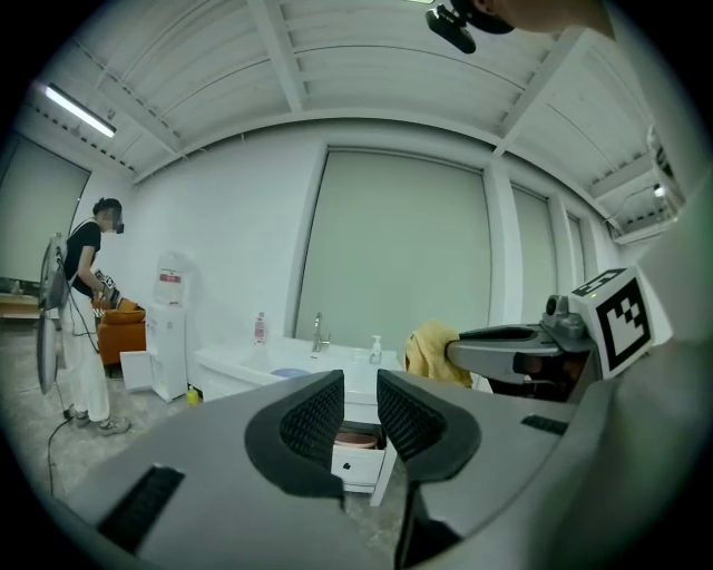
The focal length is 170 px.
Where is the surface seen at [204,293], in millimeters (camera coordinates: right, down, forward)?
(-1305, 60, 1131)

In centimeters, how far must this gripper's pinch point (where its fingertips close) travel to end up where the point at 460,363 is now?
10.7

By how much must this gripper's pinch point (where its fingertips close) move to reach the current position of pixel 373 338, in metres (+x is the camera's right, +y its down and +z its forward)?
(0.079, 0.258, 0.853)

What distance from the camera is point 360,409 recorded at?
543 mm

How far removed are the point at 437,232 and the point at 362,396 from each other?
126.4 cm

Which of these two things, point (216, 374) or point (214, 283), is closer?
point (216, 374)

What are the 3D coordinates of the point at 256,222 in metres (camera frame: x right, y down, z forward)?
(-0.797, -0.503, 1.153)

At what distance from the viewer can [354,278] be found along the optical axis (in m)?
1.243

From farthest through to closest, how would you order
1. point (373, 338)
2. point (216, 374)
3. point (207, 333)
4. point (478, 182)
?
point (478, 182) > point (207, 333) > point (373, 338) > point (216, 374)

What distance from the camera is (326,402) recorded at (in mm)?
84

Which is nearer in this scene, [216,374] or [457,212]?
[216,374]

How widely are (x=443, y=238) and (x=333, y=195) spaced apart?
3.224ft

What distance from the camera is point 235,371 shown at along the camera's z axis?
1.841 feet

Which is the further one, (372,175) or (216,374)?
(372,175)

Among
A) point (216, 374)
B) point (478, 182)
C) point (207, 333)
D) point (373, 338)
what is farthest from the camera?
point (478, 182)

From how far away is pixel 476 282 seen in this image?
3.953ft

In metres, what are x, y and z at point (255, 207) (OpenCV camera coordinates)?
(-0.834, -0.638, 1.166)

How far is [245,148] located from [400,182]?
1614mm

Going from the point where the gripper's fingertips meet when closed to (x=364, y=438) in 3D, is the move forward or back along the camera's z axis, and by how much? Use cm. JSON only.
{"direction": "forward", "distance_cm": 59.5}

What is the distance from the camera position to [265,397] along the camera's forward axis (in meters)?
0.065

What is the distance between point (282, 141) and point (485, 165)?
78.02 inches

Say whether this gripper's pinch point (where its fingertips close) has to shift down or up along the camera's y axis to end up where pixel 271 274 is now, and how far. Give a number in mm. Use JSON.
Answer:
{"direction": "up", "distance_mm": 137}

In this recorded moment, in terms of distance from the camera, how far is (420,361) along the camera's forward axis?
0.567 feet

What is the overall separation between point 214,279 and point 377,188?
5.116ft

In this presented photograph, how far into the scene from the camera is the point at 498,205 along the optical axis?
112.2cm

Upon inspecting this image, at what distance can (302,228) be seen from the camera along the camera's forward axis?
1183 mm

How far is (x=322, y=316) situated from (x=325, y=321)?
0.041m
